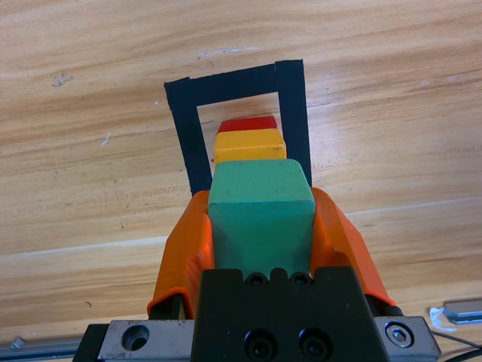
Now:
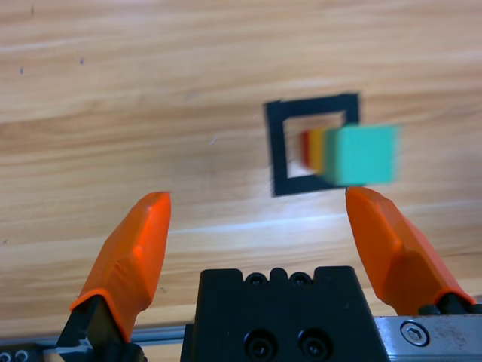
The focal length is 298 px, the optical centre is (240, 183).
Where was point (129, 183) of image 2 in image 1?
[16, 196]
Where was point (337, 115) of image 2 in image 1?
[273, 94]
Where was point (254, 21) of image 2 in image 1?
out of view
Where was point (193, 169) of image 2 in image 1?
[90, 176]
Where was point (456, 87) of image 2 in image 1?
[451, 43]
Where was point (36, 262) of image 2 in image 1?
out of view
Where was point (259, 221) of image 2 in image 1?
hidden
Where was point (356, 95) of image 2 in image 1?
[299, 63]
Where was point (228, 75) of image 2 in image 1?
[109, 45]
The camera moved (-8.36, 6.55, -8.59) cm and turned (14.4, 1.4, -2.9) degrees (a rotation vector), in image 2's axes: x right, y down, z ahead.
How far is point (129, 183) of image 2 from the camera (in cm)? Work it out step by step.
In image 1: (16, 196)
Lens distortion: small
Without the rotation = (16, 196) rotated by (-14.4, -1.4, 2.9) degrees = (-7, 262)
Parallax in x = -7 - 129 = -136 px
Pixels from centre = -7 - 240 = -247 px
Depth = (focal length * move right - pixels from centre * move ahead) / parallax = (298 * (-8.36) - (-247) * (-8.59)) / (-136) = (-2491.28 - 2121.73) / (-136) = -4613.01 / (-136) = 33.9 cm
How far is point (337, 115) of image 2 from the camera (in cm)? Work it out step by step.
In image 1: (273, 94)
Lens distortion: small
Without the rotation = (273, 94) rotated by (-14.4, -1.4, 2.9) degrees = (267, 173)
Parallax in x = 267 - 337 = -70 px
Pixels from centre = 267 - 240 = 27 px
Depth = (focal length * move right - pixels from centre * move ahead) / parallax = (298 * (-8.36) - 27 * (-8.59)) / (-70) = (-2491.28 - (-231.93)) / (-70) = -2259.35 / (-70) = 32.3 cm
